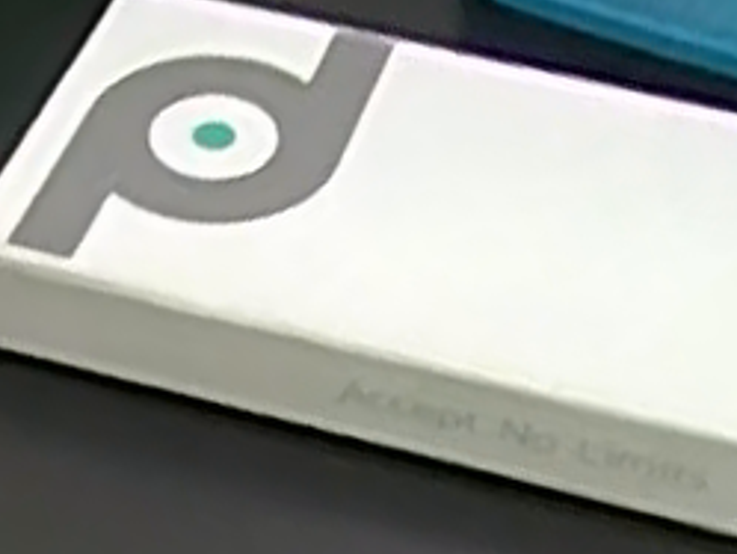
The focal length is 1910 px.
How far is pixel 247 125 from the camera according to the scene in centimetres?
37.5

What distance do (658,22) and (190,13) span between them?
0.112 meters

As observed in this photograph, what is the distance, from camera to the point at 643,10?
1.438ft

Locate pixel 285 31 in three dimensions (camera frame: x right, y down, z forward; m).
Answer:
(-0.017, -0.051, 0.397)

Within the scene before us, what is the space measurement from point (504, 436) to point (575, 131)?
69mm

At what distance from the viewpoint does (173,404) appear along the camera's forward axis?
0.362 metres

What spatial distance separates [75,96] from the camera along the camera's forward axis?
0.381m

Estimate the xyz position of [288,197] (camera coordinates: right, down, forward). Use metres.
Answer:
(-0.015, -0.015, 0.367)

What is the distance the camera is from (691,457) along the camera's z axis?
33.2 cm

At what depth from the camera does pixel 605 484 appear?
13.55 inches

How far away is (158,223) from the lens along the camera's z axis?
356 millimetres

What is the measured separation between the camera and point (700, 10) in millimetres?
433

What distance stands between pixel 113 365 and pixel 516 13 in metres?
0.151

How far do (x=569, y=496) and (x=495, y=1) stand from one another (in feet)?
0.500

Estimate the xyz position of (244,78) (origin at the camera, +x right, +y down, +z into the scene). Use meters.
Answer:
(-0.025, -0.040, 0.384)

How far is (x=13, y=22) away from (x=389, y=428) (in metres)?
0.194

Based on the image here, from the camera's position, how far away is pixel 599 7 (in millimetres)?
443
